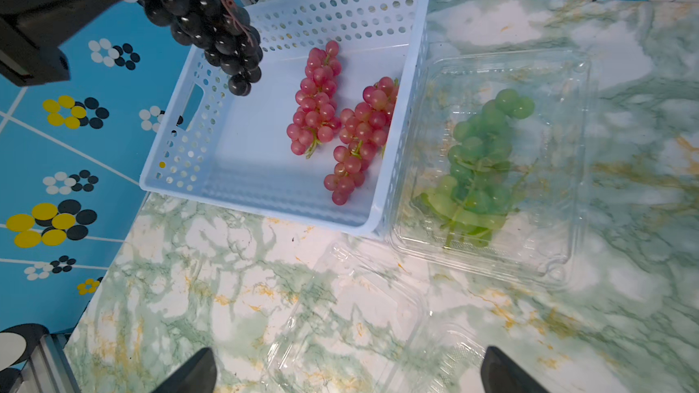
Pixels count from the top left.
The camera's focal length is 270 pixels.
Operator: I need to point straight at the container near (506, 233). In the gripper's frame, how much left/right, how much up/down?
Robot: 14.7 centimeters right and 4.2 centimeters down
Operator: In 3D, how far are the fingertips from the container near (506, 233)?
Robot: 21.3 centimeters
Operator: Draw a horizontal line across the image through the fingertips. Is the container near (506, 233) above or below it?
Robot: above
